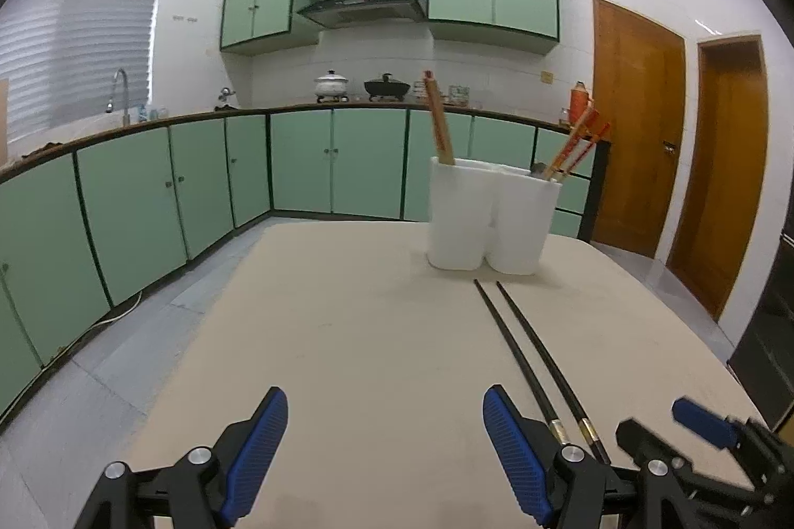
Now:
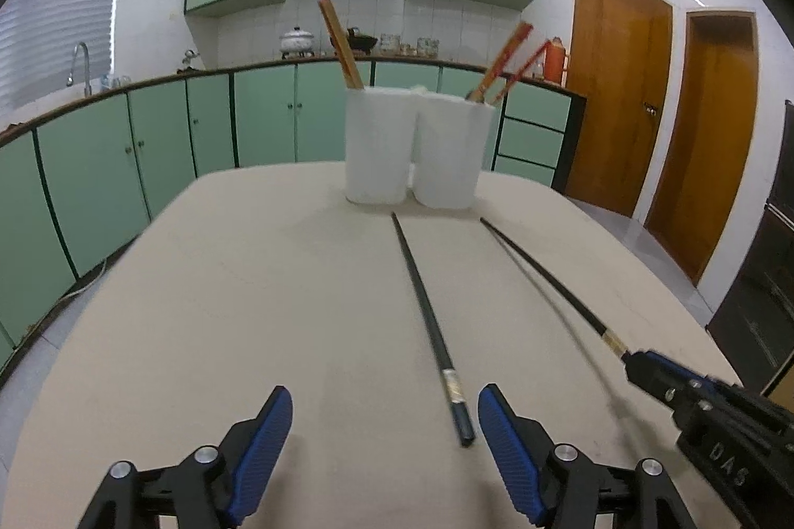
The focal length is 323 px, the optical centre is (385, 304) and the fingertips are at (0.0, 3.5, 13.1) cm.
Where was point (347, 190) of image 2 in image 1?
[430, 255]
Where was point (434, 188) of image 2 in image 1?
[506, 255]
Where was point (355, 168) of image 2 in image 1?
[440, 235]
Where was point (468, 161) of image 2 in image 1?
[537, 231]
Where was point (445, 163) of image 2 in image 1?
[517, 233]
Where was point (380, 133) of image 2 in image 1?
[467, 206]
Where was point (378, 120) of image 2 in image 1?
[464, 193]
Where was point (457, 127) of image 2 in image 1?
[530, 202]
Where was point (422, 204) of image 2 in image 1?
[495, 270]
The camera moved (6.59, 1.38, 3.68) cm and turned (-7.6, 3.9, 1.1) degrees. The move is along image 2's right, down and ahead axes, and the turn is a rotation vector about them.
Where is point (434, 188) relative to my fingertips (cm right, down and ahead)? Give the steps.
Match in image 1: (506, 255)
Lens distortion: too large to triangulate
Estimated depth ≈ 31.9 cm
Right of the camera ≈ 5.1 cm
Down from the camera ≈ -12.1 cm
From the fingertips = (right, down, depth) − fingertips = (5.1, -12.1, 31.9) − (0.0, 3.5, 13.1) = (5.1, -15.6, 18.8) cm
If I closed now, would that point be between the fingertips? no
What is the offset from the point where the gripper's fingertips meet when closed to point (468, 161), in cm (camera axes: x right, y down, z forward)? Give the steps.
Match in image 1: (537, 231)
Lens distortion: too large to triangulate
Estimated depth ≈ 29.7 cm
Right of the camera ≈ 8.5 cm
Down from the camera ≈ -14.5 cm
From the fingertips = (right, down, depth) − fingertips = (8.5, -14.5, 29.7) − (0.0, 3.5, 13.1) = (8.5, -18.0, 16.6) cm
If I closed now, would that point be between the fingertips? no
